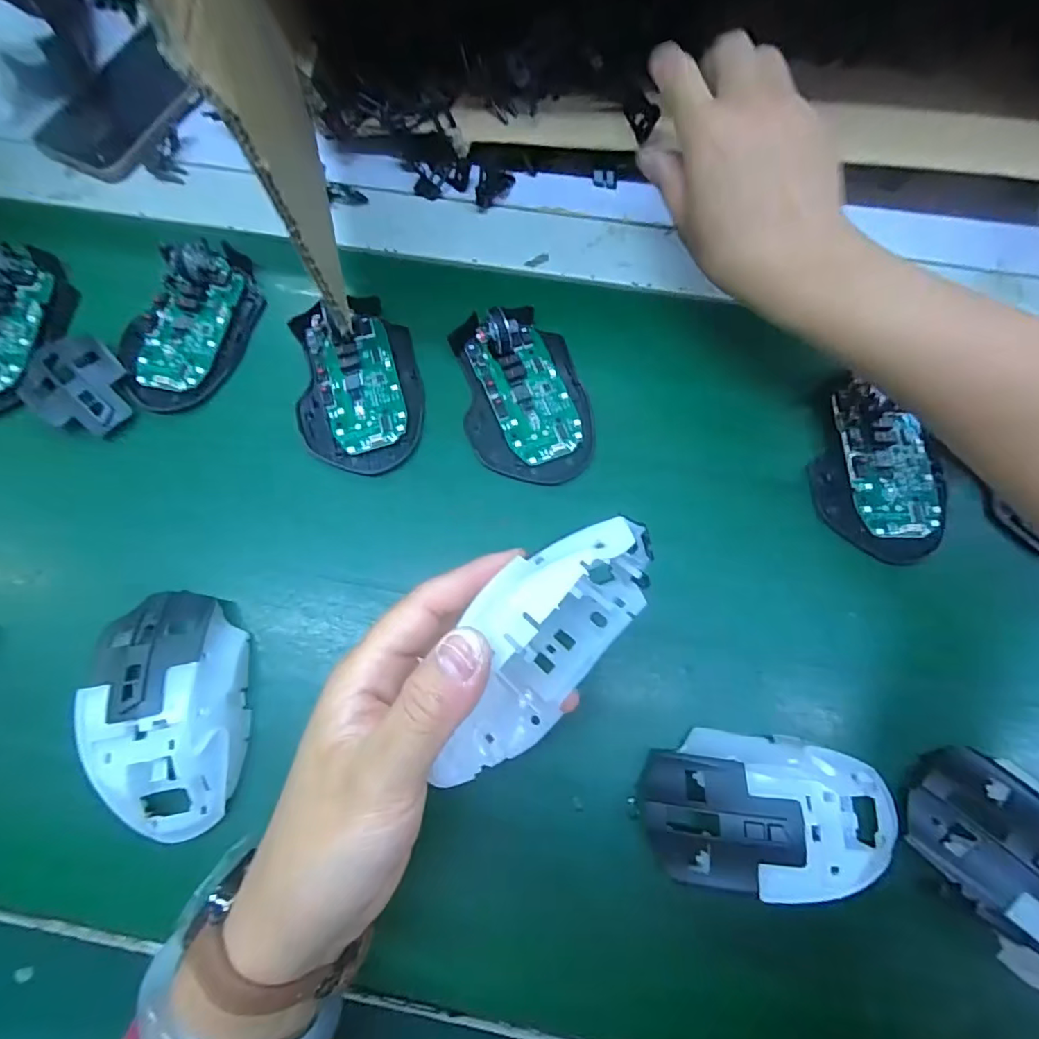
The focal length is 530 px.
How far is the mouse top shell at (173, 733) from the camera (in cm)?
25.7
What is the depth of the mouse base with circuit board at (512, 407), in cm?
31.4
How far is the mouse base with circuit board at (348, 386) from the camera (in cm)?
31.9
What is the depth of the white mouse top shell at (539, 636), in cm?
19.8
